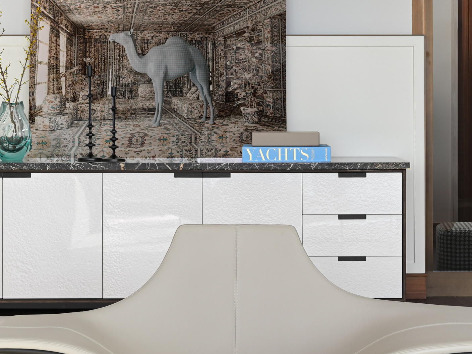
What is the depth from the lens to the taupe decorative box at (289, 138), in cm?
477.5
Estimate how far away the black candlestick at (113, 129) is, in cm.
469.0
